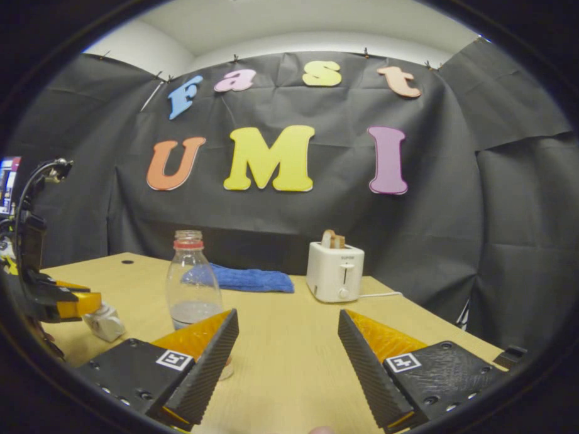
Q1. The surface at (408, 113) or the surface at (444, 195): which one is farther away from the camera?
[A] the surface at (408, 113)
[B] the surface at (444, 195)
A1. A

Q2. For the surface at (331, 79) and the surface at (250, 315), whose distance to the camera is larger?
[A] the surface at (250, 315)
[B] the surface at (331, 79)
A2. B

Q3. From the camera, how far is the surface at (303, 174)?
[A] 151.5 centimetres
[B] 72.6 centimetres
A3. B

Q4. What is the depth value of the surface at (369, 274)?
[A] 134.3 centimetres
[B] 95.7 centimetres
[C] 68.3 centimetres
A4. C

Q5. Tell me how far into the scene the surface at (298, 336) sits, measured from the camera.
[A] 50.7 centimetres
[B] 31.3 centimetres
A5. B

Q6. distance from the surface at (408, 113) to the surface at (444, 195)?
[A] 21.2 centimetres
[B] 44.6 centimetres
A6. B

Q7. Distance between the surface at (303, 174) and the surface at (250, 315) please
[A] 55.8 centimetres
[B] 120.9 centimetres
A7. A

